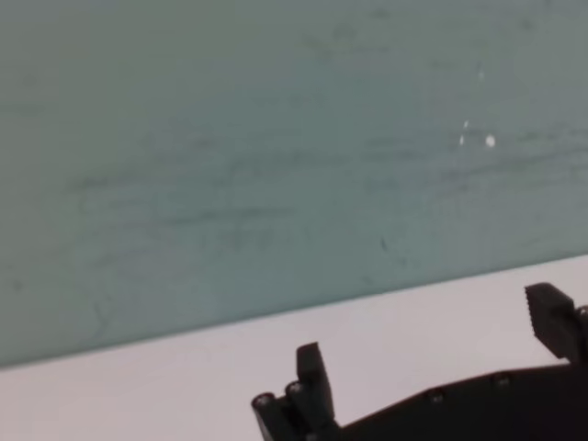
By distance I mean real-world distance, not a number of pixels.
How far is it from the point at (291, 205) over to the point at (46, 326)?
9.4in
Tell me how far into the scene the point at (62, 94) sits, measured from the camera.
17.3in
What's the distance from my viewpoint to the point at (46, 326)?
19.2in
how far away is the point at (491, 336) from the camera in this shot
16.3in
